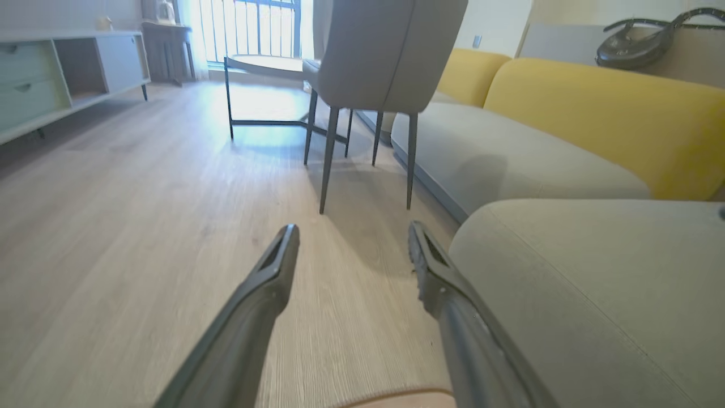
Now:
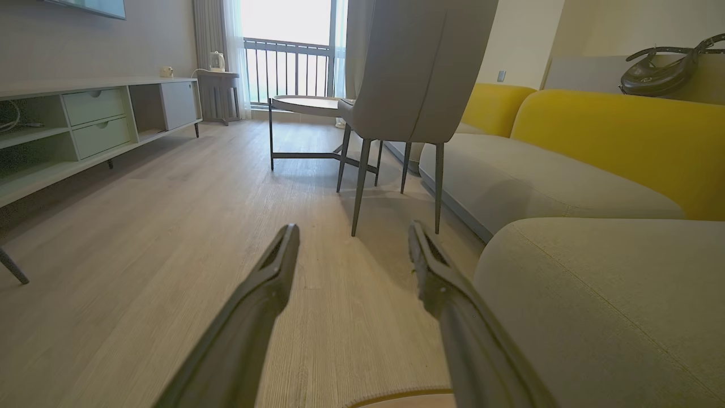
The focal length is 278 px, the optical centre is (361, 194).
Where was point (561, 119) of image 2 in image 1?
[535, 91]
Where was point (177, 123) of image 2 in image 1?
[119, 84]
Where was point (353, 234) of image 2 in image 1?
[321, 212]
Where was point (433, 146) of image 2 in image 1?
[406, 117]
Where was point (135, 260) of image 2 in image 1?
[71, 248]
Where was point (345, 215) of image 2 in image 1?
[312, 191]
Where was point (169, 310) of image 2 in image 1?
[112, 307]
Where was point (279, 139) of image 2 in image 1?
[239, 103]
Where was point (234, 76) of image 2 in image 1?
[186, 29]
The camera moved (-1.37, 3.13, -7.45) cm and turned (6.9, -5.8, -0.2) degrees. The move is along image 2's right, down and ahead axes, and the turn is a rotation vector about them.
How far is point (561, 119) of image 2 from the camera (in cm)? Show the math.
Match in image 1: (535, 91)
Lens distortion: small
Without the rotation = (535, 91) rotated by (-6.9, 5.8, 0.2) degrees = (570, 122)
Shift in x = 570 − 561 = 9 px, too small to triangulate
Estimated depth ≈ 149.9 cm
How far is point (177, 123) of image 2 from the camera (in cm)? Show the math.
Match in image 1: (119, 84)
Lens distortion: too large to triangulate
Estimated depth ≈ 196.2 cm
